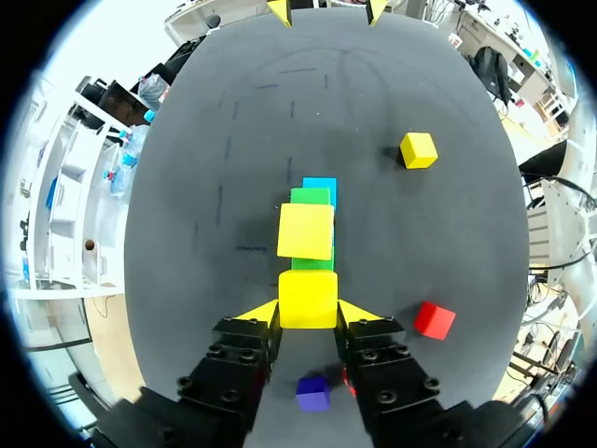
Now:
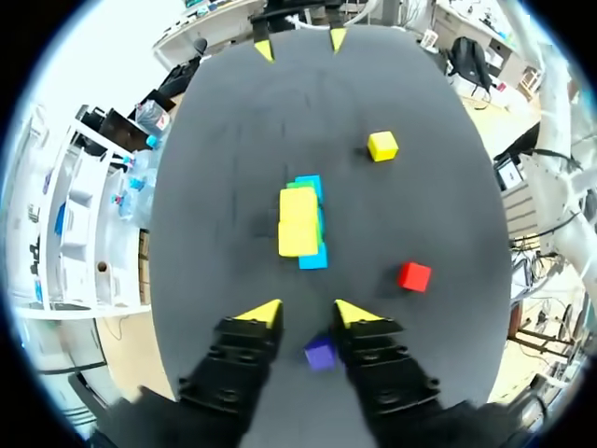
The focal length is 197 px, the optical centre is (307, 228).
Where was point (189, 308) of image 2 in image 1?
[164, 317]
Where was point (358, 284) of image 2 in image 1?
hidden
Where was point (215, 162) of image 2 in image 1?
[205, 145]
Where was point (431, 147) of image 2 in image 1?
[467, 161]
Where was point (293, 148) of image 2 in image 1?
[305, 137]
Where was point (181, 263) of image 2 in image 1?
[156, 264]
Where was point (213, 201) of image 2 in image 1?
[197, 193]
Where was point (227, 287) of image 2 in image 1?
[206, 303]
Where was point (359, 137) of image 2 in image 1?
[388, 135]
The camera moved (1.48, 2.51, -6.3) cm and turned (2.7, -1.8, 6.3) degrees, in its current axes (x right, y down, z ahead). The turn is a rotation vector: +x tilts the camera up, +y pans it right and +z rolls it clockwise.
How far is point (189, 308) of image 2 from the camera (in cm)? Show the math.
Match in image 1: (164, 317)
Lens distortion: too large to triangulate
Estimated depth: about 26.9 cm
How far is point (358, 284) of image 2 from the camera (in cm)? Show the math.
Match in image 1: hidden, so can't triangulate
Estimated depth: about 24.0 cm
